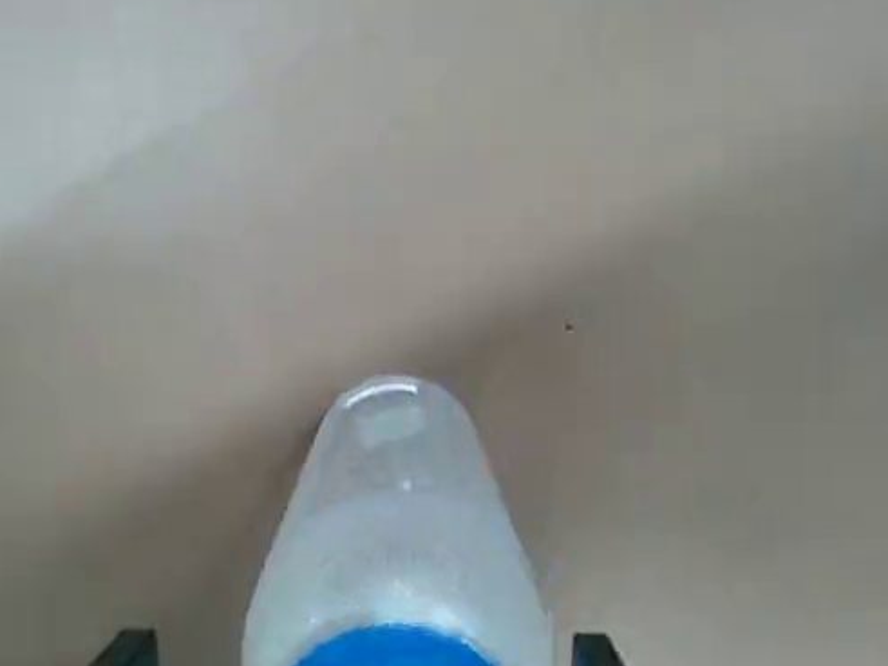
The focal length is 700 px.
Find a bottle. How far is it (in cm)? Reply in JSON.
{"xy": [396, 641], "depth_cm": 15.5}
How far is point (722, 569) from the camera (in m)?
0.413
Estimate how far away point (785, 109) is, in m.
0.348
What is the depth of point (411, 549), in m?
0.181
